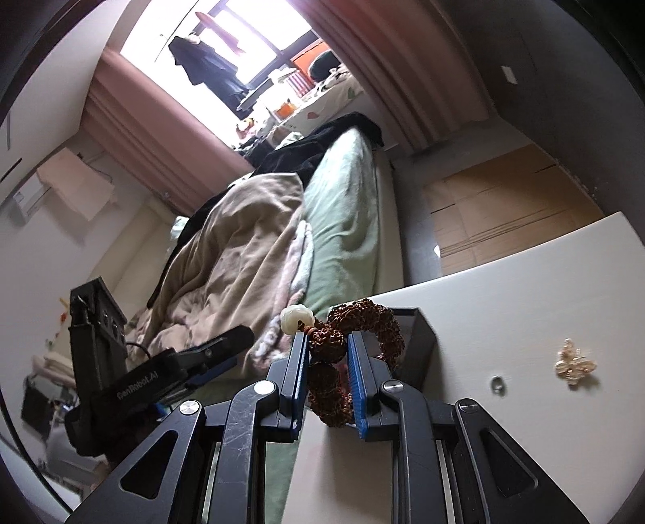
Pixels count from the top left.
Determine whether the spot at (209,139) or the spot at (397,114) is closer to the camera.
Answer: the spot at (397,114)
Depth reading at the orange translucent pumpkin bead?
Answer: I can't tell, because I don't see any orange translucent pumpkin bead.
